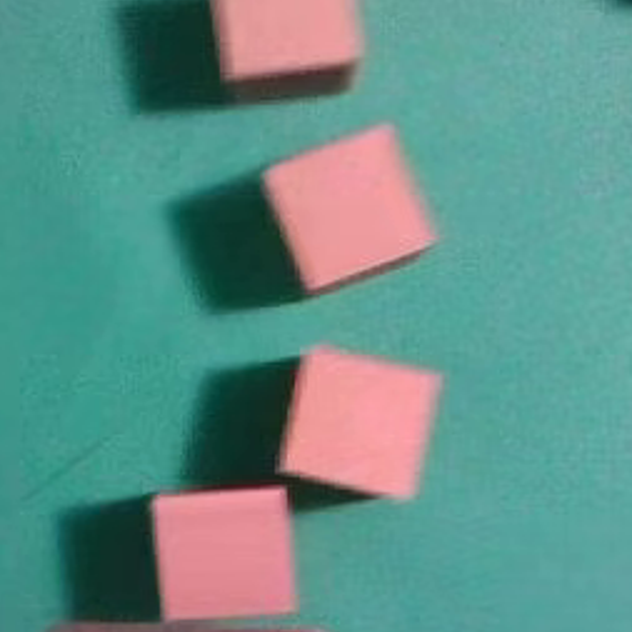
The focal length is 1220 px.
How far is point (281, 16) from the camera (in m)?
0.283
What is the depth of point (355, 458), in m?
0.279
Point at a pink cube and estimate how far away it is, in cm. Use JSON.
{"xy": [226, 563], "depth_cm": 28.1}
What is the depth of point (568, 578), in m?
0.305
